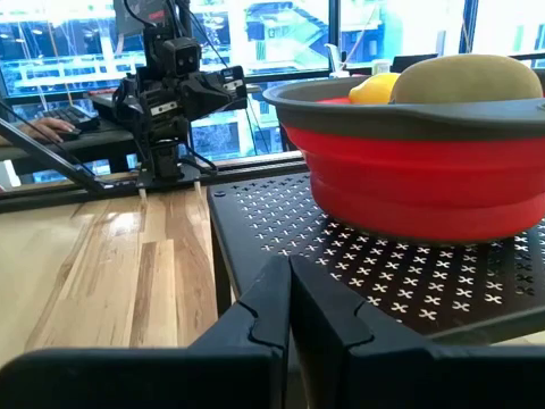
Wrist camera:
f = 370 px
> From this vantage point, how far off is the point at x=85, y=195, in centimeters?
69.6cm
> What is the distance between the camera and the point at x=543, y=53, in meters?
4.046m
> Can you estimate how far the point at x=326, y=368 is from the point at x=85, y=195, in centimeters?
72.8cm
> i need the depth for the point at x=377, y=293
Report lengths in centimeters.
16.8cm
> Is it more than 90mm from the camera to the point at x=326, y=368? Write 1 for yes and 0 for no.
0
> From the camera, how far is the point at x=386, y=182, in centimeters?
17.7cm
